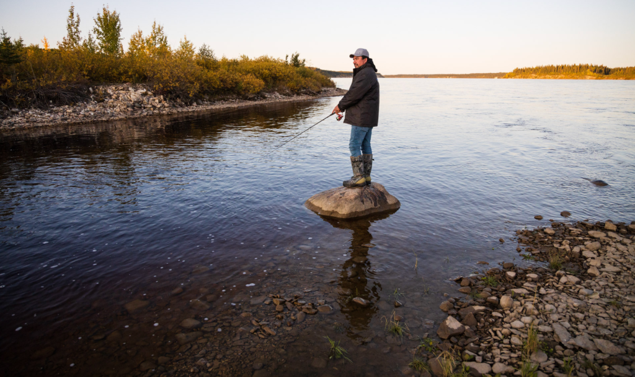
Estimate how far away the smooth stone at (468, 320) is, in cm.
447.7
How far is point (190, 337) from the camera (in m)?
4.305
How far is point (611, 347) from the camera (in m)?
3.686
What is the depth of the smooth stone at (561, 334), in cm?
401.6
